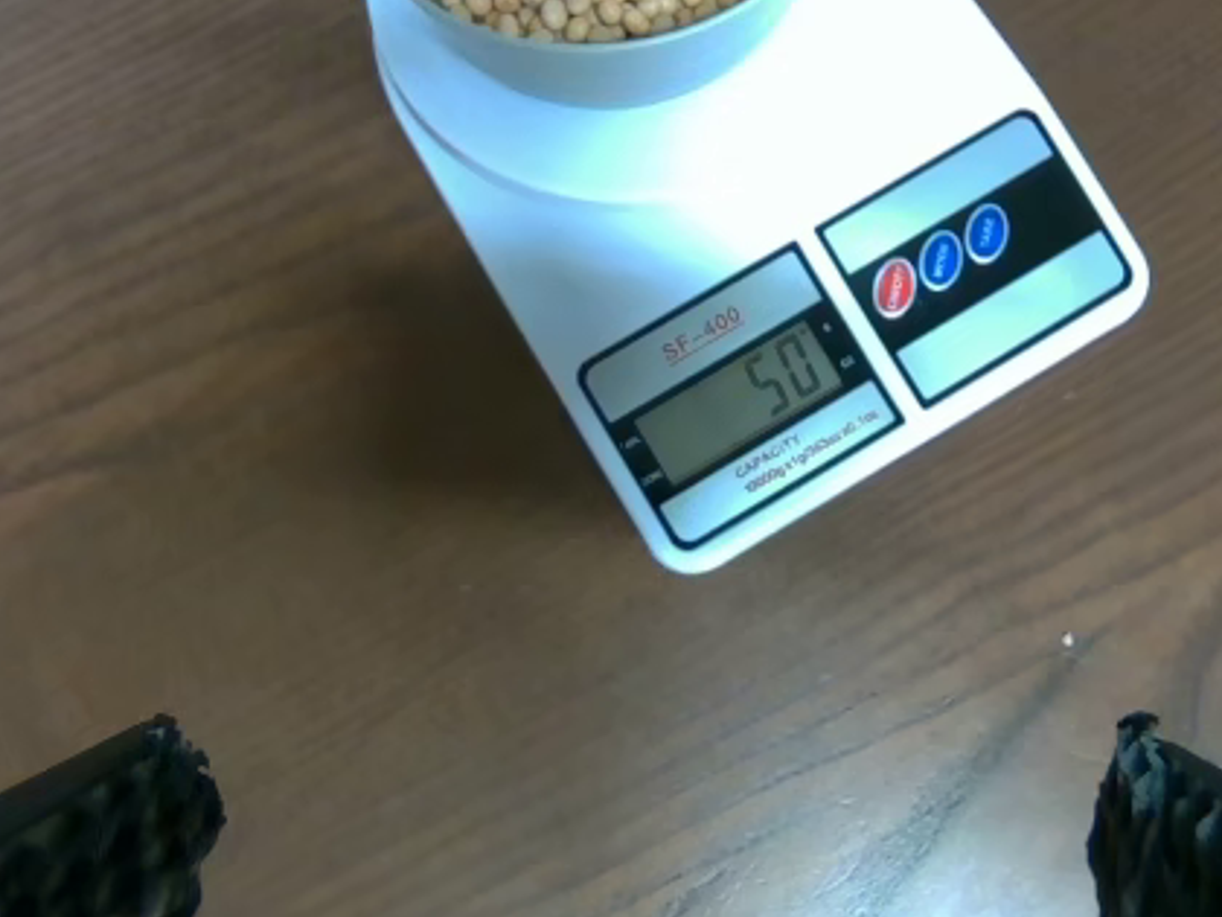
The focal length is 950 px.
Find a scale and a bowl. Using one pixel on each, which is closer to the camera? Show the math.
Scale: pixel (804, 251), depth ≈ 24.7 cm
Bowl: pixel (629, 74), depth ≈ 20.6 cm
Compare the depths: 20.6 < 24.7
Closer to the camera: bowl
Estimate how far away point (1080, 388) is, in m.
0.258
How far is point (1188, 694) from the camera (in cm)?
24.3
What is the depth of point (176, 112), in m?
0.286
